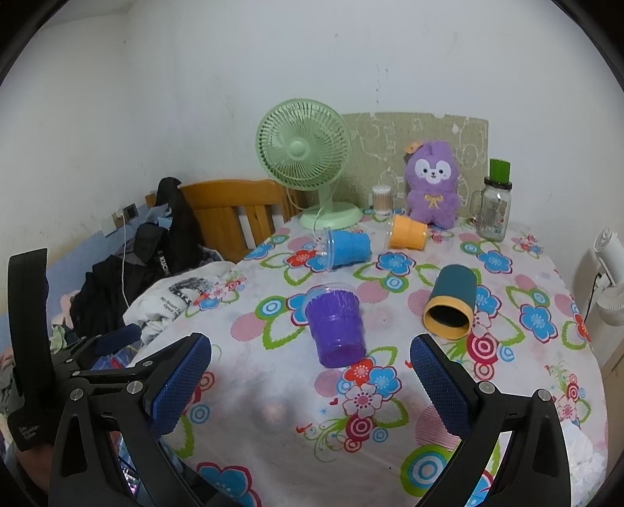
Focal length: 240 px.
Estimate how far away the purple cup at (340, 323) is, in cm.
27.2
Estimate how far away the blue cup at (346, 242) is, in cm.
42.4
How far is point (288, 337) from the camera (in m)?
0.318
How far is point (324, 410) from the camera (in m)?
0.219
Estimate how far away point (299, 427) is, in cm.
20.6
